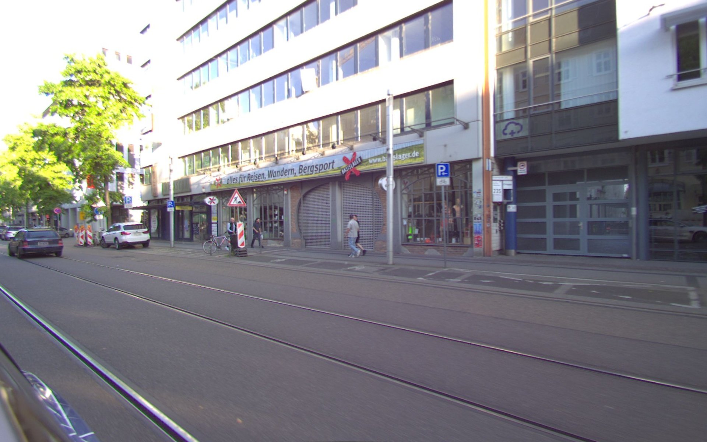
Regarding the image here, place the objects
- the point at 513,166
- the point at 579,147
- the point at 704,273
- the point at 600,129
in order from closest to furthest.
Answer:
the point at 704,273 → the point at 600,129 → the point at 579,147 → the point at 513,166

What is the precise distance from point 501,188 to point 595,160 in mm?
3020

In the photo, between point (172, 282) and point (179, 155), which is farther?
point (179, 155)

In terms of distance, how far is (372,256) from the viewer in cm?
1529

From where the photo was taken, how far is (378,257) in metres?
14.9

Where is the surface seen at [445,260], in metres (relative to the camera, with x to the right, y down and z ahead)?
(3.52, 1.43, 13.28)

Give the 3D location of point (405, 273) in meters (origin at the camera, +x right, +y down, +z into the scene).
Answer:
(1.65, 1.51, 10.64)

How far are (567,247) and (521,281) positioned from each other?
17.9ft

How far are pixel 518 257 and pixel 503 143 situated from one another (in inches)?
157

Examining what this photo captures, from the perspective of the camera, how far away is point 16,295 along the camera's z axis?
321 inches

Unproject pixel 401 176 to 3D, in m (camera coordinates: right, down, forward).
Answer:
(2.34, -1.83, 15.92)

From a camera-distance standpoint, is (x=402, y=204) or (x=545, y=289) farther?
(x=402, y=204)

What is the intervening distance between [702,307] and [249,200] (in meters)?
21.5

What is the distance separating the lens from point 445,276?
1007cm

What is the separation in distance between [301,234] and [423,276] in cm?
1164

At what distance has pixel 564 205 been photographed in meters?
13.0

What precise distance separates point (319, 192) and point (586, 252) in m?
12.3

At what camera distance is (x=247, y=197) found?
23.9 meters

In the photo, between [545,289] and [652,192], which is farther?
[652,192]

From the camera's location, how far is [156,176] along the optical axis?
1254 inches

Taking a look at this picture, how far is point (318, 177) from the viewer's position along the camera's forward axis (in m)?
18.7

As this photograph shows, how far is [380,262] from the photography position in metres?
13.2

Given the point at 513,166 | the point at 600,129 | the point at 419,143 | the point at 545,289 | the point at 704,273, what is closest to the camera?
the point at 545,289
